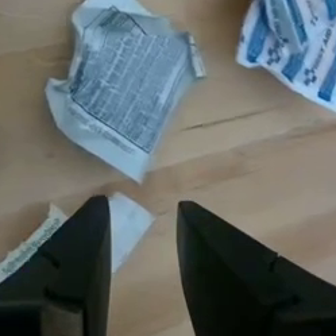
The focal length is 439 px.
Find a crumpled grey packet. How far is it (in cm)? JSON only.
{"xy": [126, 77], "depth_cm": 12.3}
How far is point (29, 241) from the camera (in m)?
0.136
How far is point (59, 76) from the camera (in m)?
0.120
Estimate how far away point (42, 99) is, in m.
0.120
